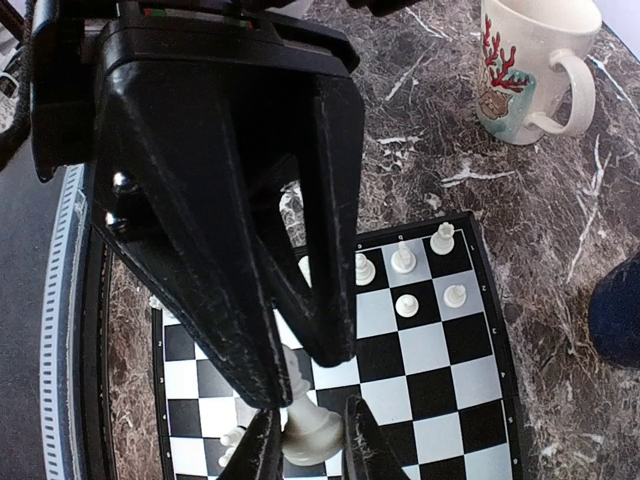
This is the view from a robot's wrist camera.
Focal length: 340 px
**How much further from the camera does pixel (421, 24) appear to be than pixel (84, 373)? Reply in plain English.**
About 0.070 m.

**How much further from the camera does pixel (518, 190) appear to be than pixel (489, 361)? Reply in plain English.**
About 0.054 m.

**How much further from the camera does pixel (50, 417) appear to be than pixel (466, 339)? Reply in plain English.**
About 0.063 m.

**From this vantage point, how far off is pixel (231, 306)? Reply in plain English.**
Looks like 0.067 m.

